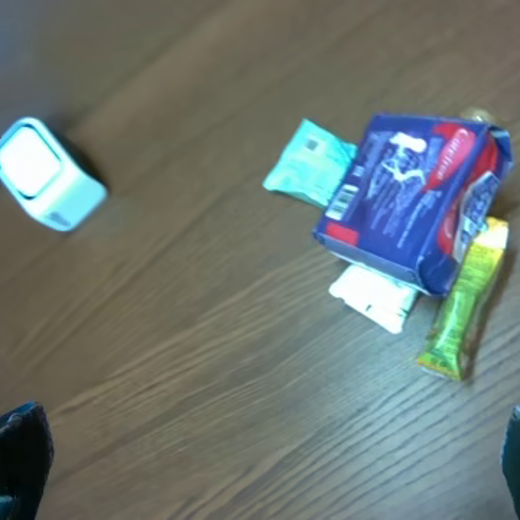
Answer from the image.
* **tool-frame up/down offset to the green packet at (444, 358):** Down 15.0 cm.
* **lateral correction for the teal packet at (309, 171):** Right.
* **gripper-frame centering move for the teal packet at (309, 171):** Right 3.4 cm and down 5.2 cm.
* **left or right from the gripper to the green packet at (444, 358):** Right.
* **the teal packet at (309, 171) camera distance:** 49.7 cm.
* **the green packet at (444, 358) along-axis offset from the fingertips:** 22.5 cm.
